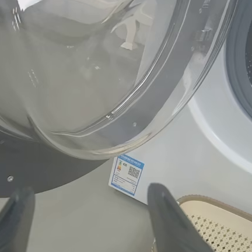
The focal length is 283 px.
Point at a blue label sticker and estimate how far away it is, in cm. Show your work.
Position in the image: (127, 174)
Opposite edges: (112, 171), (139, 179)
Apparent span = √((139 − 112)² + (179 − 171)²) = 28 px
Actual span ≈ 6.8 cm
Distance = focal length × actual span / apparent span = 283 × 6.8 / 28 = 68.7 cm
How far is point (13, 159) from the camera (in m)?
0.30
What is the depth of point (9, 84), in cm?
23.9
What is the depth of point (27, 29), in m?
0.23
